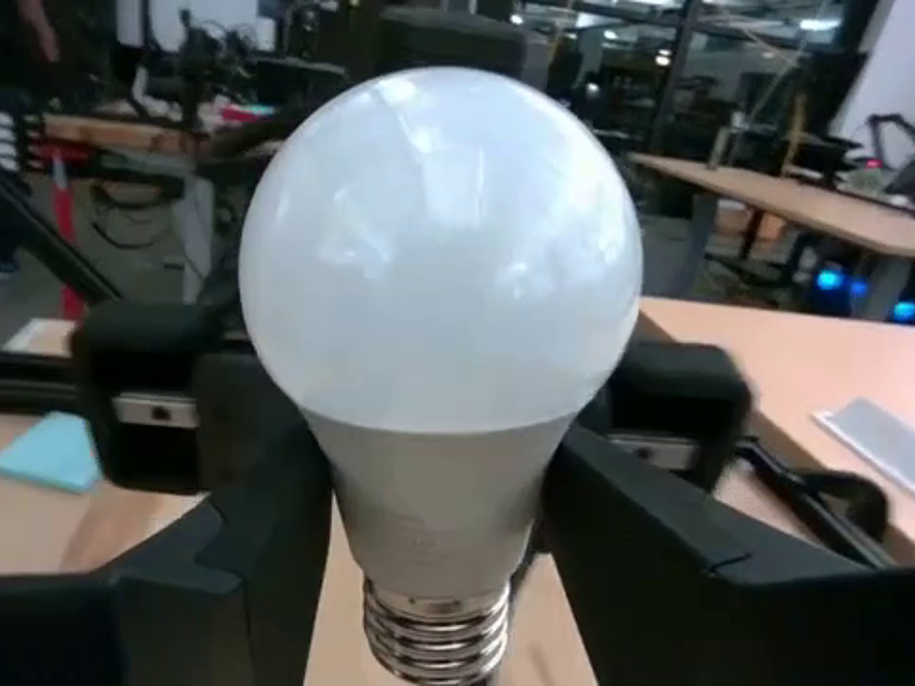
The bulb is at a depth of 6.8 centimetres.
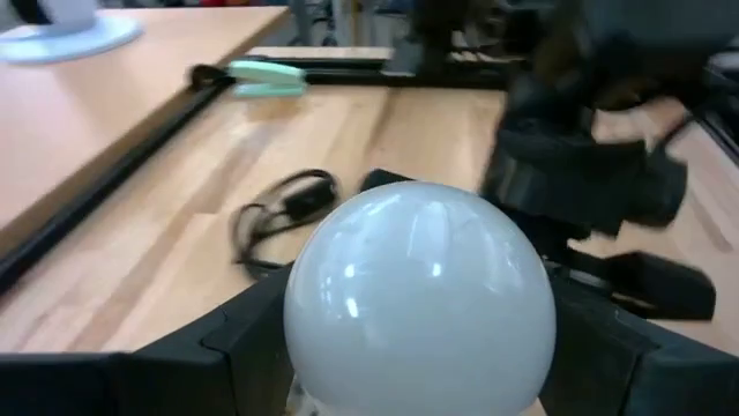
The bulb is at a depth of 6.9 centimetres.
